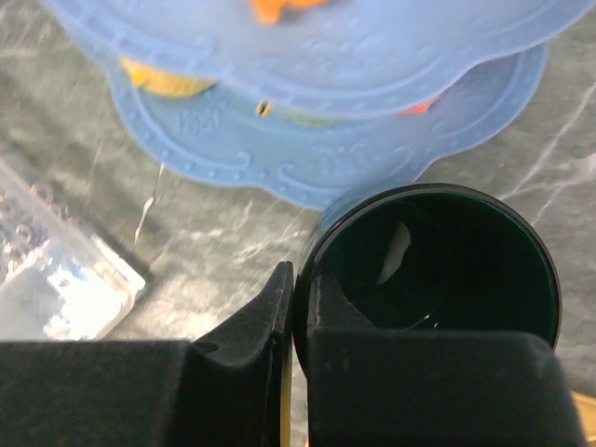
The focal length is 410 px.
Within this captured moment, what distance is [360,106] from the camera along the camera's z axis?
10.9 cm

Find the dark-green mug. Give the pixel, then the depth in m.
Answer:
[444, 270], 0.203 m

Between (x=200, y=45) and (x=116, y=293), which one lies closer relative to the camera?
(x=200, y=45)

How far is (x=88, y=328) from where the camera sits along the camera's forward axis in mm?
228

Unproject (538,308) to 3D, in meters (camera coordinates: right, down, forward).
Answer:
(0.091, 0.032, 0.146)

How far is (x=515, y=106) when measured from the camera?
0.670ft

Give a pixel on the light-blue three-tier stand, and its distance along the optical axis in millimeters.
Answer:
(230, 154), 218 millimeters

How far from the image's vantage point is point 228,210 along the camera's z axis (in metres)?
0.233

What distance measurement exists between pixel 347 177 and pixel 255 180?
49 mm

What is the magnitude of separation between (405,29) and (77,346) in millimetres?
113

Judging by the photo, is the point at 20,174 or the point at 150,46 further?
the point at 20,174

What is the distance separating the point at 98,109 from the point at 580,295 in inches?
11.83

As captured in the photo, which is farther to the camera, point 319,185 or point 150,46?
point 319,185

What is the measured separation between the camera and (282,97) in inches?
4.36

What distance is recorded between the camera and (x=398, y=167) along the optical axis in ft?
0.704

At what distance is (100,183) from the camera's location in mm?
234

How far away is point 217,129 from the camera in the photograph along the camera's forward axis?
22.0 cm

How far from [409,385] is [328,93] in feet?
0.292

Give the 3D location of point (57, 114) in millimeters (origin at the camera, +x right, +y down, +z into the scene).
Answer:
(-133, -61, 231)
